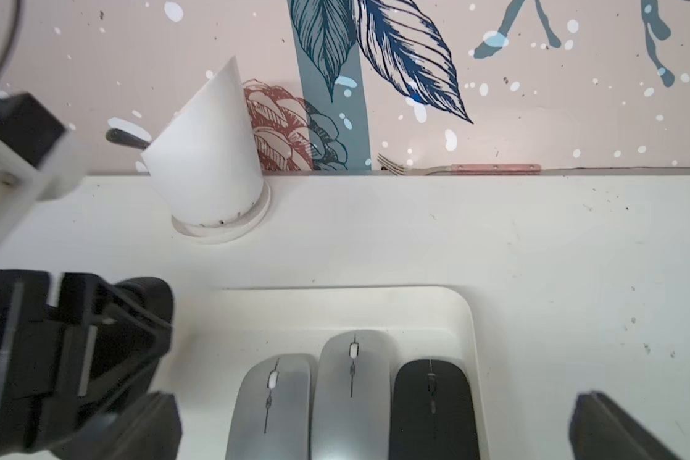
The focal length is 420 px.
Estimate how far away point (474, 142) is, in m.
0.58
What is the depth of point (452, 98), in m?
0.56
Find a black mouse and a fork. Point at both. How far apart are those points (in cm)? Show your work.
Black mouse: pixel (432, 422), depth ≈ 28.7 cm
Fork: pixel (390, 165), depth ≈ 61.6 cm
Gap in the image plane ≈ 17.4 cm
Depth gap = 61.6 - 28.7 = 32.9 cm
Straight-line distance = sqrt(gap in the image plane^2 + depth gap^2) = sqrt(17.4^2 + 32.9^2) = 37.2 cm
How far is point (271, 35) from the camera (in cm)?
54.0
